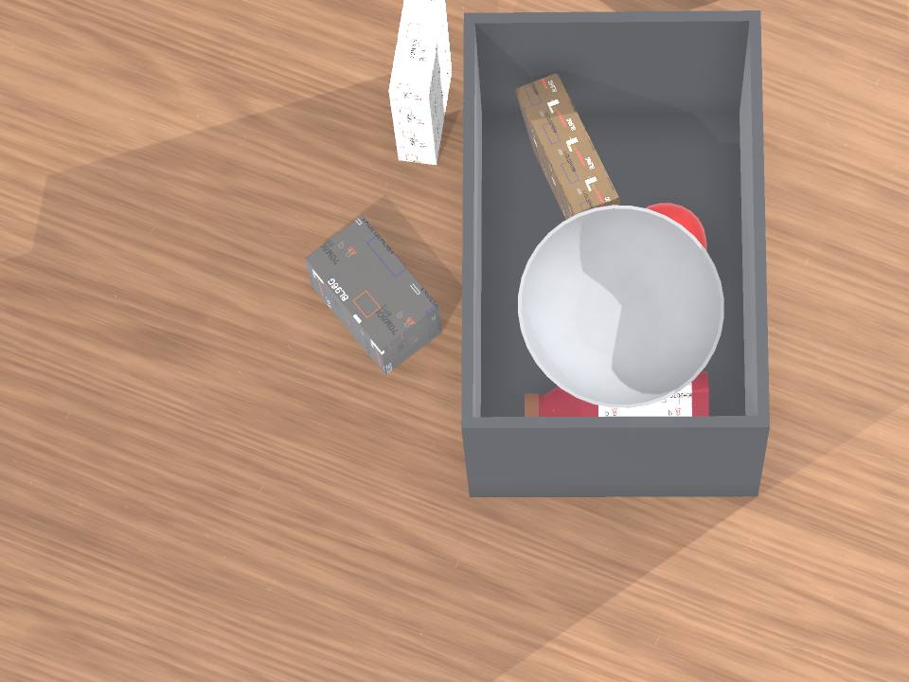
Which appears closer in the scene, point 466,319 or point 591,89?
point 466,319

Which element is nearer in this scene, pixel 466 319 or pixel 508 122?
pixel 466 319

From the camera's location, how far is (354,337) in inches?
127.90

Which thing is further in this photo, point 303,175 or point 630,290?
point 303,175

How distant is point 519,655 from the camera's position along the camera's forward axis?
315.3 centimetres

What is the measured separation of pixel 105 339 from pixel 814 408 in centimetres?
65.3

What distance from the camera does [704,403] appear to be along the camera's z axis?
123.80 inches

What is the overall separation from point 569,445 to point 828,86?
0.494 meters

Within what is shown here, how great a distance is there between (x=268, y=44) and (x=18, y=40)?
0.238m

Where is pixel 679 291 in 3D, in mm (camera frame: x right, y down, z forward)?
(196, -43, 3086)

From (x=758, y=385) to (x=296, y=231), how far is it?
51.7 centimetres

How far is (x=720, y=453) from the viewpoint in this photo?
10.029ft

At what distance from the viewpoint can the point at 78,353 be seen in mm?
3254

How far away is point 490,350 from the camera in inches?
127.47

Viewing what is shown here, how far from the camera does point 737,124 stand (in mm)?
3297

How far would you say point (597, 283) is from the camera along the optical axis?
3.091 metres

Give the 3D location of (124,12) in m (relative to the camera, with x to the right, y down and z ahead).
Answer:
(-0.313, -0.311, 3.358)
